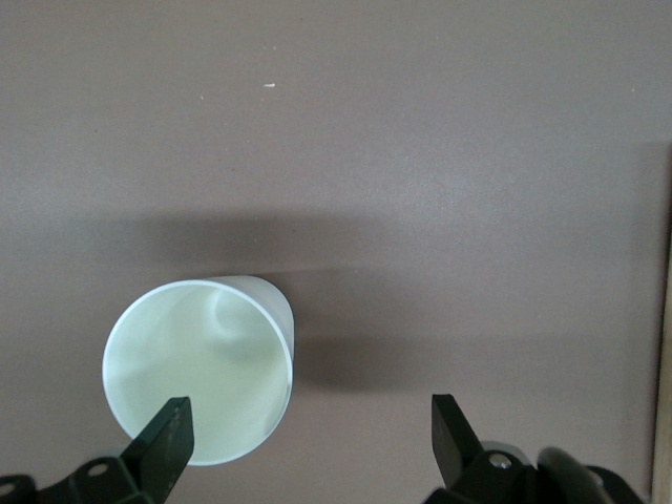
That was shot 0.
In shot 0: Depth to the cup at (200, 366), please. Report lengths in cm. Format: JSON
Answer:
{"answer_cm": 22.0}
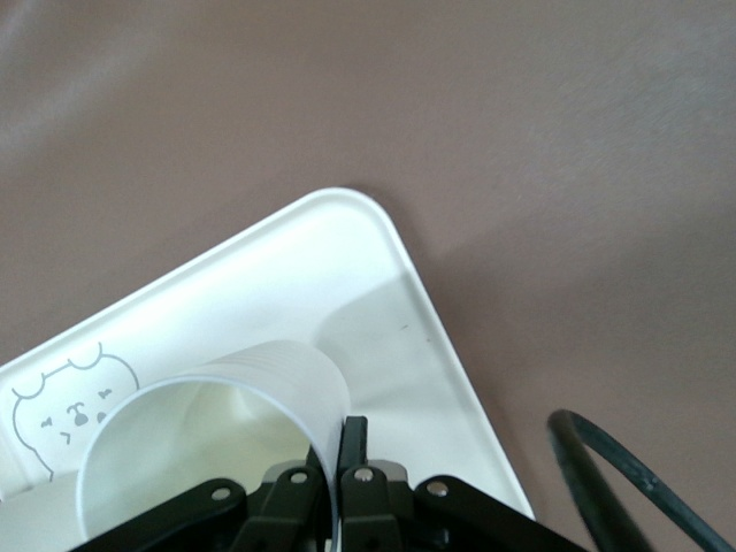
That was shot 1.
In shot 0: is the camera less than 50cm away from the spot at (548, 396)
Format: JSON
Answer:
{"answer": true}
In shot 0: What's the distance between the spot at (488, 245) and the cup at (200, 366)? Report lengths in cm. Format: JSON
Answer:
{"answer_cm": 17.4}
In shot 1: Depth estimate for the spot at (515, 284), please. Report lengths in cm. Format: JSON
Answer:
{"answer_cm": 22.3}
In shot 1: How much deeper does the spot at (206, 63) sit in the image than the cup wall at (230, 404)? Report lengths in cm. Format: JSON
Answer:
{"answer_cm": 4.2}
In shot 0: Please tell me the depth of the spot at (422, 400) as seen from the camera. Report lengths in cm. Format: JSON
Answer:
{"answer_cm": 24.0}
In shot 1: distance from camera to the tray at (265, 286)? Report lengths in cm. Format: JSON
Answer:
{"answer_cm": 24.9}
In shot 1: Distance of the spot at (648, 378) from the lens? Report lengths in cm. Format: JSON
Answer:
{"answer_cm": 21.4}
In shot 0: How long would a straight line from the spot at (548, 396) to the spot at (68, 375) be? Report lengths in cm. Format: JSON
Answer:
{"answer_cm": 28.9}
